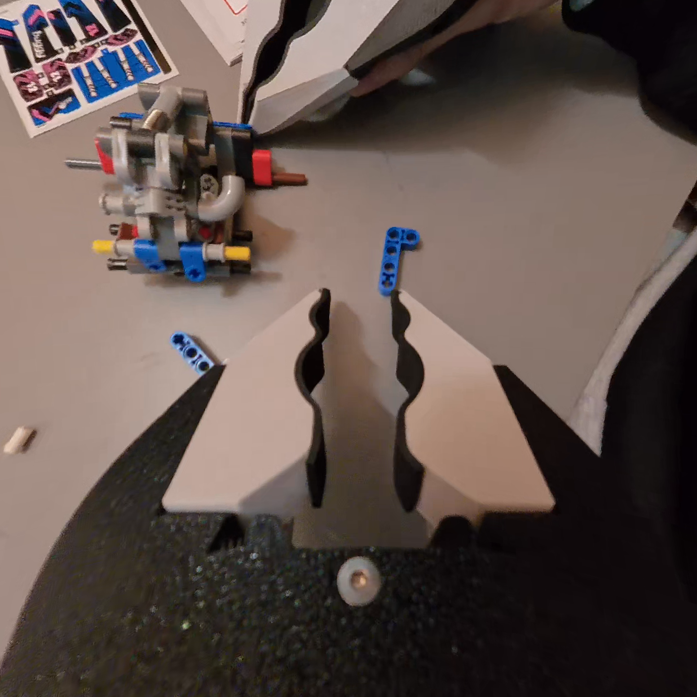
Question: Could you estimate how far point <142, 391> is from the camera?
A. 16.1 cm B. 36.8 cm C. 55.7 cm D. 24.3 cm
Answer: A

Question: From the camera, how far is point <168, 663>?
A. 8.3 cm B. 4.5 cm
Answer: B

Question: How far is point <44, 207> from where the picture was taken?
A. 29.2 cm B. 17.5 cm
Answer: B

